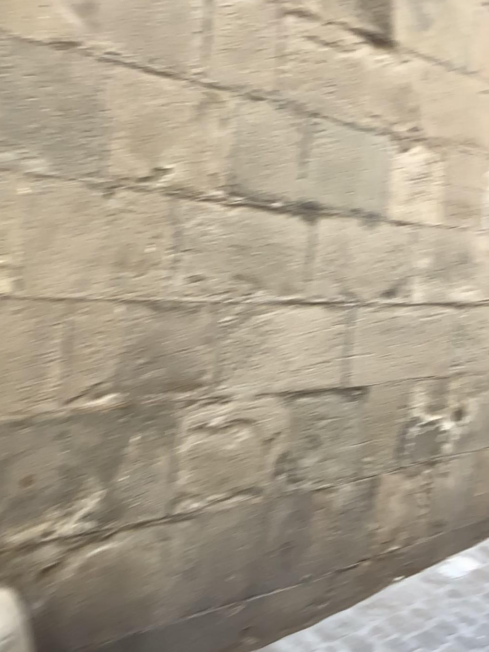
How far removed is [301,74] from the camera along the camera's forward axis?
7.48ft

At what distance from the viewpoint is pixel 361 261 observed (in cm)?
259

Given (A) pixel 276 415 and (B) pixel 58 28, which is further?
(A) pixel 276 415

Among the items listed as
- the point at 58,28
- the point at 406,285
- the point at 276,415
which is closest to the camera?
the point at 58,28

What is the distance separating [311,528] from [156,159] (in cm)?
138

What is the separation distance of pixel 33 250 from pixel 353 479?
1.48m

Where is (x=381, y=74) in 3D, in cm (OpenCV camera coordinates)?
(47, -86, 253)

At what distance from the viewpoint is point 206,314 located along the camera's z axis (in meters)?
2.19

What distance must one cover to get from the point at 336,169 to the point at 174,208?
25.5 inches

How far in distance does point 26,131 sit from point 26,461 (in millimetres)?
821

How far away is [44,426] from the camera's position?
193cm

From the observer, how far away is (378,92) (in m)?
2.53

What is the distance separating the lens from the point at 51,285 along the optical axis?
1.88 metres

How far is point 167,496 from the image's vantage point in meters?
2.20

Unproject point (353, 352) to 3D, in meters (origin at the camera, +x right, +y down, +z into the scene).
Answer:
(0.38, 0.09, 2.63)

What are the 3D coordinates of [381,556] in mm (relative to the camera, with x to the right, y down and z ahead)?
(537, 898, 2942)

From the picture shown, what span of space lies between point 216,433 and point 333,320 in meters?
0.58

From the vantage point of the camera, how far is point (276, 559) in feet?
8.27

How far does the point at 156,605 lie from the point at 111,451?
1.72ft

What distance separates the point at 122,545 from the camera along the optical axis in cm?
213

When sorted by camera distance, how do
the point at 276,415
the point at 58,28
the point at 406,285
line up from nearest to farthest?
the point at 58,28 → the point at 276,415 → the point at 406,285

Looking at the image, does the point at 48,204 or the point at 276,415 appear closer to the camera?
the point at 48,204
